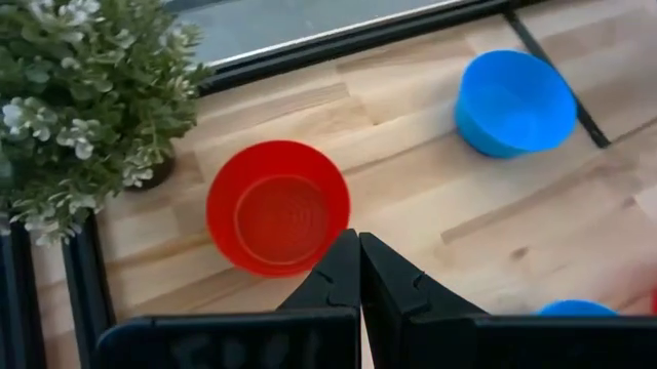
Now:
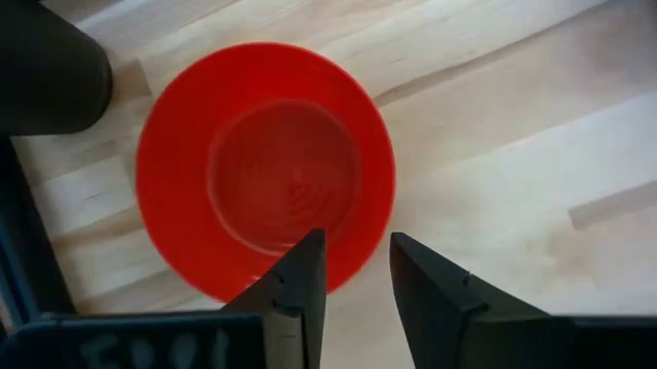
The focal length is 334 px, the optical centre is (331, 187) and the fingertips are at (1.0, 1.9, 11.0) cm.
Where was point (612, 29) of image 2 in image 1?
[447, 147]
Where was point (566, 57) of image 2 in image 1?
[428, 158]
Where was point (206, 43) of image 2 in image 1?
[239, 143]
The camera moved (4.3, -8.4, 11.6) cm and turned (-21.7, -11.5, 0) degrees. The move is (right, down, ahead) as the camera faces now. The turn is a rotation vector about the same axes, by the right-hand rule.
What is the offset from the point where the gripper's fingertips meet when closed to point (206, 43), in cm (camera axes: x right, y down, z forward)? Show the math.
Same point in image 1: (239, 143)
Lens distortion: small
With the camera's turn undone = (239, 143) rotated by (21.7, 11.5, 0) degrees = (302, 4)
Disparity in x = 302 - 206 = 96 px
Pixels from centre = 302 - 331 = -29 px
Depth = (focal length * move right - pixels from centre * move ahead) / disparity = (334 * 4.3 - (-29) * 11.6) / 96 = (1436.2 - (-336.4)) / 96 = 1772.6 / 96 = 18.5 cm
Right of the camera = (x - centre x) * depth / focal length = (206 - 331) * 18.5 / 334 = -6.9 cm
Down from the camera = (y - centre y) * depth / focal length = (43 - 187) * 18.5 / 334 = -8.0 cm
Offset = (right, down, depth) - fingertips = (-6.9, -8.0, 18.5) - (1.0, 1.9, 11.0) = (-7.9, -9.9, 7.5) cm
Is that point where the fingertips would close? no
